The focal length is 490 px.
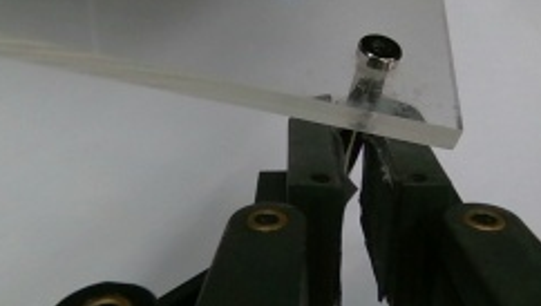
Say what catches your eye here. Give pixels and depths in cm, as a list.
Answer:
- standoff pin [374,72]: 9.0 cm

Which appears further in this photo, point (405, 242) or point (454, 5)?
point (454, 5)

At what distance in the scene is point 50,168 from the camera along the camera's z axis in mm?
146

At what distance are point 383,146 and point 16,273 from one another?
10.0 cm

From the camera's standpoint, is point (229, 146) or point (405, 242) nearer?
point (405, 242)

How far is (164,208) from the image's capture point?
0.143 m

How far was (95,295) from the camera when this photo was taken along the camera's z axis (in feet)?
0.206

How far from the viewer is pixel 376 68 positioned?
9.0 centimetres

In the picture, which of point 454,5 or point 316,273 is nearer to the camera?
point 316,273

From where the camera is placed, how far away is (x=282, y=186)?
9.0 cm

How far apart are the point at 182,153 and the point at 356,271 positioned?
2.51 inches

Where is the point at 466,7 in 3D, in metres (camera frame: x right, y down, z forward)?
(0.085, -0.063, 0.203)

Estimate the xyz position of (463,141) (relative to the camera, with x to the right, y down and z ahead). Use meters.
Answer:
(0.068, -0.004, 0.165)

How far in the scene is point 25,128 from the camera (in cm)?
15.3

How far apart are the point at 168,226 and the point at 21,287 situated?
0.039 metres

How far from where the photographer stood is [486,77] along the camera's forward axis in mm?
182

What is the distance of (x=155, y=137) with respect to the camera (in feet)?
0.508

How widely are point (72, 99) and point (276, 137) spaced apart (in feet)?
0.215
